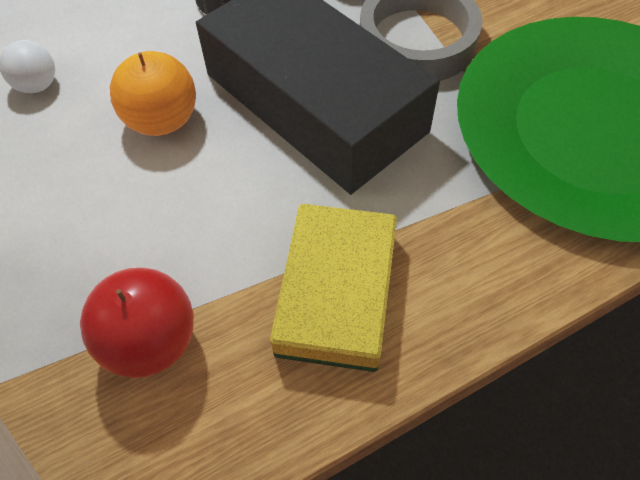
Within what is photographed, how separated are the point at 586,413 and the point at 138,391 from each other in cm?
80.1

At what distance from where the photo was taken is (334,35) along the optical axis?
452 mm

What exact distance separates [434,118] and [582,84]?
4.74 inches

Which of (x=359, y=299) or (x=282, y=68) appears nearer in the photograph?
(x=359, y=299)

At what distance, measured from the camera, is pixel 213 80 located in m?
0.51

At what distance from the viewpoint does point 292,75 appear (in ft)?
1.42

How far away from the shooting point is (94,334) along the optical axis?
0.34m

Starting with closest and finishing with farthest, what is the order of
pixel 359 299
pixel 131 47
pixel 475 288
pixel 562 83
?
pixel 359 299, pixel 475 288, pixel 562 83, pixel 131 47

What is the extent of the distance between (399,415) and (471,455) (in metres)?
0.64

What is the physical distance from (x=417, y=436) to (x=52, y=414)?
68.4cm

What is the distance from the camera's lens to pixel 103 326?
33.8cm

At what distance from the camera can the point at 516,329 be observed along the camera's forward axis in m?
0.39

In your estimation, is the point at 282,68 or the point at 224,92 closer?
the point at 282,68

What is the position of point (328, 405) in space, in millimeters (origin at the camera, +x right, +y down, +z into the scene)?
(5, 97, 369)

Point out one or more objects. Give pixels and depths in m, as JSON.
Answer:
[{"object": "box", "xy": [320, 83], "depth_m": 0.428}, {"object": "ball", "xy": [27, 66], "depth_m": 0.473}]

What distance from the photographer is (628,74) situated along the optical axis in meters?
0.49

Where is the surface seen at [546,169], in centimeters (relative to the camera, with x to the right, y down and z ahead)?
(16.1, -5.0, 44.9)

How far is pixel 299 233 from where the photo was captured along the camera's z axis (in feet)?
1.31
